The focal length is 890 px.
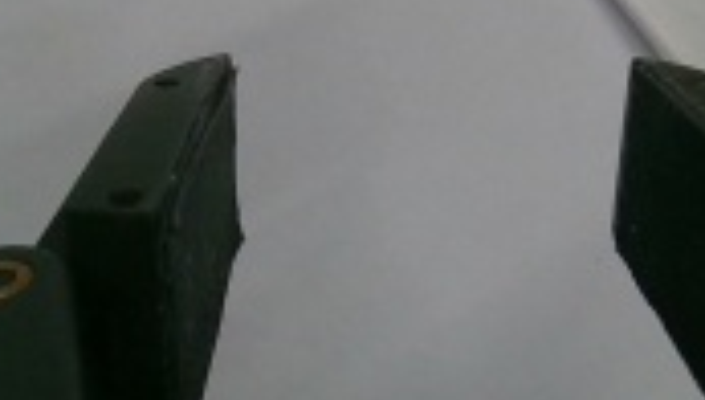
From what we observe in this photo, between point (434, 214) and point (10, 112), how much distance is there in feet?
0.250

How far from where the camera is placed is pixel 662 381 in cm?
16.9

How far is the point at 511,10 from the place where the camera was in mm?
180

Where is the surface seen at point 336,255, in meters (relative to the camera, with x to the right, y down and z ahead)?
(-0.003, 0.009, 0.157)

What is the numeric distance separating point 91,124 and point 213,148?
62mm

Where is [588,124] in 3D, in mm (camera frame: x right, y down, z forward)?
(48, -15, 178)

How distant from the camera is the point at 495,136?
172 mm

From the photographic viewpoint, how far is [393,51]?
0.170m

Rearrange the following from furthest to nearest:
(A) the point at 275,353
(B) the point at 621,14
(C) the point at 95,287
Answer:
(B) the point at 621,14, (A) the point at 275,353, (C) the point at 95,287

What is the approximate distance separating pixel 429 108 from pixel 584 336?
0.167 ft

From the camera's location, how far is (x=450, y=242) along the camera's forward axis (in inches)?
6.43

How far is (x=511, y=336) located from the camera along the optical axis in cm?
16.2

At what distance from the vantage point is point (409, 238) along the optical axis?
6.36 inches

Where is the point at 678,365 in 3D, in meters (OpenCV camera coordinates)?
(0.061, 0.031, 0.170)

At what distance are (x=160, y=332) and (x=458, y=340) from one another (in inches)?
3.54

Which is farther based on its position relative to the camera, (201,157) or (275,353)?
(275,353)

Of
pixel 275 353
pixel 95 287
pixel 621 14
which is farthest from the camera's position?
pixel 621 14

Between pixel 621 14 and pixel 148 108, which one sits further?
pixel 621 14

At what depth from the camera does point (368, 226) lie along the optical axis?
0.160 meters

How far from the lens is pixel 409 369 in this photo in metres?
0.156

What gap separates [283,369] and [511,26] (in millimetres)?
82

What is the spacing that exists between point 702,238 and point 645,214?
1.3cm

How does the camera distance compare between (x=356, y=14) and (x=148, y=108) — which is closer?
(x=148, y=108)
